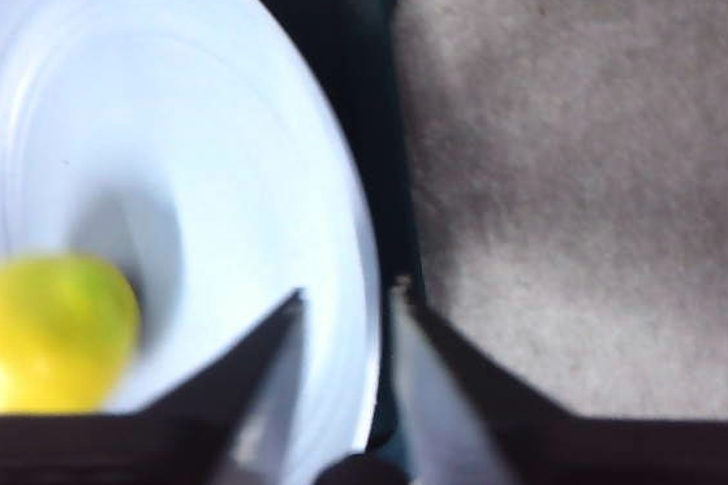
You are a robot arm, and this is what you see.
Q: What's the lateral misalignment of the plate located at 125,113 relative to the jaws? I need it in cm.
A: Left: 7.8 cm
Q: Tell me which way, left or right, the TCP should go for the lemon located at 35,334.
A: Left
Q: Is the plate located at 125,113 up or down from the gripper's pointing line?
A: Up
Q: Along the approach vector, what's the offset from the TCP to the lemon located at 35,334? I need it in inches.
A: Roughly 1.7 in
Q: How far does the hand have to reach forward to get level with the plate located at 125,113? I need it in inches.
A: Roughly 3.7 in
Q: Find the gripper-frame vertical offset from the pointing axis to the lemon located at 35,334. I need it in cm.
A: Down: 3.2 cm
